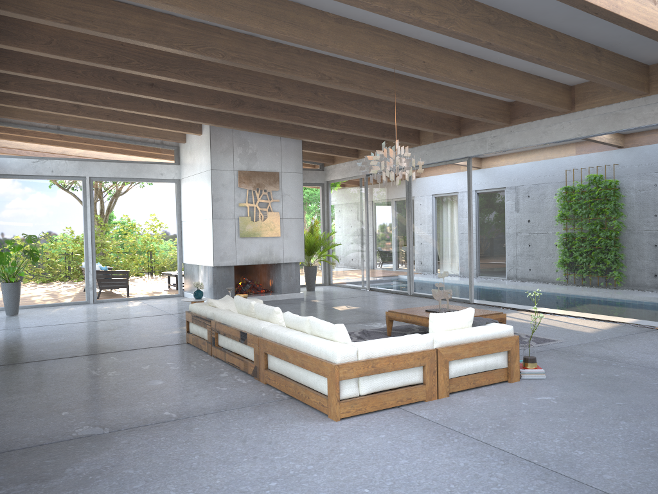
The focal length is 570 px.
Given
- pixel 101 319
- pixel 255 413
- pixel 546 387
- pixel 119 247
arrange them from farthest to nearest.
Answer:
pixel 119 247
pixel 101 319
pixel 546 387
pixel 255 413

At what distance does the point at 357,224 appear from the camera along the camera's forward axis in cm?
1381

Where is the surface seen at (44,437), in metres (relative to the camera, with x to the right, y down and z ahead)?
(-2.01, 1.34, 4.01)

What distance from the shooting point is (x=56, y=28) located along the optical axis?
7.12 meters

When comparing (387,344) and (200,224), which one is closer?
(387,344)

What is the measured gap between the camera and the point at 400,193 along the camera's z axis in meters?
12.5

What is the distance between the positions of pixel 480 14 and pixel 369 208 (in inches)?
304

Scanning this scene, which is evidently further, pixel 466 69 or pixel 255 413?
pixel 466 69

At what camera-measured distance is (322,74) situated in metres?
7.72

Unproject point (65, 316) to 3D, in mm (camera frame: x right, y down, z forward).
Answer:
(-4730, 1239, 10218)

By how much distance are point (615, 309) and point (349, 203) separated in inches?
255

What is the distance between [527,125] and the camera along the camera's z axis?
9.28 m

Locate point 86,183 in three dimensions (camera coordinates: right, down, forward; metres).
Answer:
(-5.11, -1.33, 11.99)

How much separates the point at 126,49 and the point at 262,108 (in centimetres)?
275

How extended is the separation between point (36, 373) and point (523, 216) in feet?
39.8

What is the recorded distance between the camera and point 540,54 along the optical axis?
645 centimetres

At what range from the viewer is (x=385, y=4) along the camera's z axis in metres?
5.34

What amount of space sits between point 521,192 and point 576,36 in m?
8.36

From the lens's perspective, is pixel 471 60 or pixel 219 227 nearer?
pixel 471 60

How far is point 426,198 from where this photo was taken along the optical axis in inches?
461

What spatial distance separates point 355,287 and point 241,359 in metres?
8.34

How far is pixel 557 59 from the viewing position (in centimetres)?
661

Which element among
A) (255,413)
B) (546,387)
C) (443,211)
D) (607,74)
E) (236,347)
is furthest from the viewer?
(443,211)
